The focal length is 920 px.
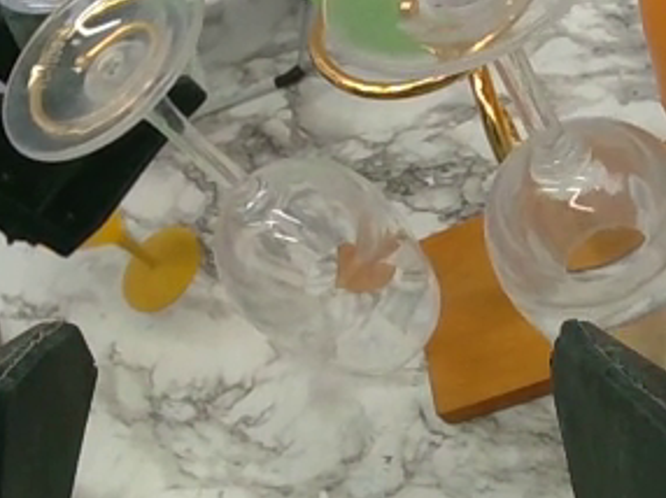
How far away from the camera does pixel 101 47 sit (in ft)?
0.841

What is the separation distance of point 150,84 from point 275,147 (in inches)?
19.41

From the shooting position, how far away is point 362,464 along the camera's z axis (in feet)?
1.815

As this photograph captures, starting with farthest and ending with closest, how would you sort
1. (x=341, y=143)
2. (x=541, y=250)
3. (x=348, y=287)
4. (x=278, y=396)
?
(x=341, y=143) > (x=278, y=396) > (x=348, y=287) > (x=541, y=250)

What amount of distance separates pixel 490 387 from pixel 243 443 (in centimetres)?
18.0

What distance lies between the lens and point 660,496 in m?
0.097

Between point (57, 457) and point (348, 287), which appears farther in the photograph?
point (348, 287)

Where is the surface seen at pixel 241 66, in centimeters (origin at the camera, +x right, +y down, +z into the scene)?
(-8.0, -16.1, 80.1)

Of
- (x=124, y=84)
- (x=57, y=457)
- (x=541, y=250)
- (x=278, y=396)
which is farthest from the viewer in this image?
(x=278, y=396)

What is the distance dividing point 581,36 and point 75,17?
0.442 m

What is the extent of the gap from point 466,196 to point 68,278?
0.363 meters

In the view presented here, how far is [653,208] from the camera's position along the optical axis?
269mm

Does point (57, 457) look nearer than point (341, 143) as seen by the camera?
Yes

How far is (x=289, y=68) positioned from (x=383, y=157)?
0.149m

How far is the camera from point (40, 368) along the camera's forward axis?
0.416ft

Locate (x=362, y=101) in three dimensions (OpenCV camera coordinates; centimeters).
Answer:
(2.3, -11.4, 70.3)

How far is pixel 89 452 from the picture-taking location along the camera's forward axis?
0.671 m

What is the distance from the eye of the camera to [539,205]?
11.40 inches

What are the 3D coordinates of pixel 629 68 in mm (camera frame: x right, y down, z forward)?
(195, -119, 591)

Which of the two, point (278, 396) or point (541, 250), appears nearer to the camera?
point (541, 250)

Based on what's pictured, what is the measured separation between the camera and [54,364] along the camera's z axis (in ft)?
0.434

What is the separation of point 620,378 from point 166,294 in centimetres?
61.4

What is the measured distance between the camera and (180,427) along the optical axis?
0.639 metres
